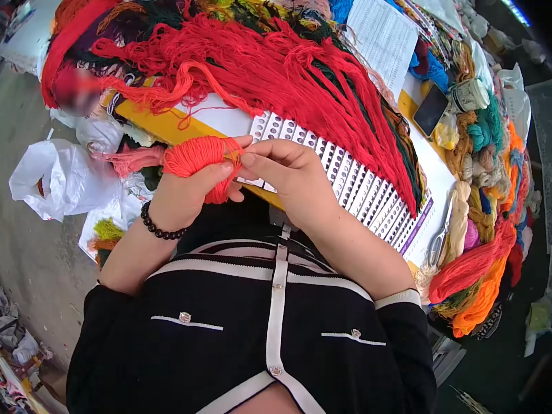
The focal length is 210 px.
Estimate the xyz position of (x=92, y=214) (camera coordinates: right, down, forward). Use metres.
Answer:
(-1.054, 0.044, 0.904)

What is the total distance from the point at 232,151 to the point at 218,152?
0.054 ft

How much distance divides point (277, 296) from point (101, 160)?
0.909 metres

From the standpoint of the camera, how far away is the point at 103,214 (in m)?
0.899

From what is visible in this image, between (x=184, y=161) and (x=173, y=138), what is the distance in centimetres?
20.3

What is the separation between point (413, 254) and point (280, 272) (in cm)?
41.6

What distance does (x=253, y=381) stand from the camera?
145 millimetres

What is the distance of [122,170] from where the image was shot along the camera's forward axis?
799 millimetres

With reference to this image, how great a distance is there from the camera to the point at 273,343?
0.181 m

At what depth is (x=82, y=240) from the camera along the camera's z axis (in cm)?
87.7

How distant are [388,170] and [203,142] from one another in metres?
0.382

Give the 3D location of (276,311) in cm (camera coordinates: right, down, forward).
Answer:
(0.3, 11.2, 21.0)

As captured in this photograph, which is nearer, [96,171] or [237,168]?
[237,168]

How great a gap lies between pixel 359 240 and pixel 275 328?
0.459 ft

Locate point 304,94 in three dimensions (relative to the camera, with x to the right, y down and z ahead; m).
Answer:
(0.056, -0.206, 0.354)

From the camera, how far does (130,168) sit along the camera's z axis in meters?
0.816

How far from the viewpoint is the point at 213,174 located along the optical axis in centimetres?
22.0

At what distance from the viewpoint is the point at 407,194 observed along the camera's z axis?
1.387 feet

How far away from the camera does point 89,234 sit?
0.883 meters
